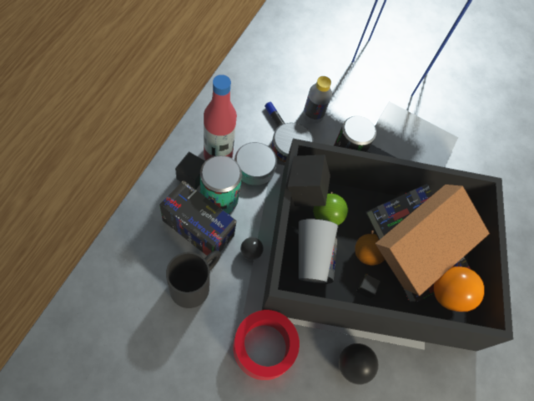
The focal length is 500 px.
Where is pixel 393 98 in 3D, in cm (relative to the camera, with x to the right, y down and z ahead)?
(29.0, -23.2, 113.8)

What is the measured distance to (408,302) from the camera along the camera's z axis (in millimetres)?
928

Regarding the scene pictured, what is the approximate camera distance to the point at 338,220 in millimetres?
891

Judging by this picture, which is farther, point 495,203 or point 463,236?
point 495,203

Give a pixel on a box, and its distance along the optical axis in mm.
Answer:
(198, 219), 873 mm

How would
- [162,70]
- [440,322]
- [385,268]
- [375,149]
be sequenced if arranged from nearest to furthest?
[440,322] → [385,268] → [375,149] → [162,70]

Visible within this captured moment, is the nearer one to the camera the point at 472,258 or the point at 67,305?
the point at 67,305

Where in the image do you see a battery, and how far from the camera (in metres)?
[274,114], 1.061 metres

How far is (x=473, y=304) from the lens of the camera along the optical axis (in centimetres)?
81.3

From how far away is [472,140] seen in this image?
3.649 feet

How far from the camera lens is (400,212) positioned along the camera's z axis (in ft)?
2.940

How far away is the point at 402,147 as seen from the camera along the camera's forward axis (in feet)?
3.440

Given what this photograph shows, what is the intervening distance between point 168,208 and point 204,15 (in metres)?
1.402

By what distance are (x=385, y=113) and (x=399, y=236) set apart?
1.210 ft

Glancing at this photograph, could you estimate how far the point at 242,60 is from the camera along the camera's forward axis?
1136 mm

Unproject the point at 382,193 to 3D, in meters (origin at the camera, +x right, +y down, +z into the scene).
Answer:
(0.238, -0.015, 1.023)

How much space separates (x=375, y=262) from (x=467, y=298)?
172 millimetres

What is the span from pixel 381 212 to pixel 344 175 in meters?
0.130

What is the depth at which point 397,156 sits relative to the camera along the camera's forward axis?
103.7 cm
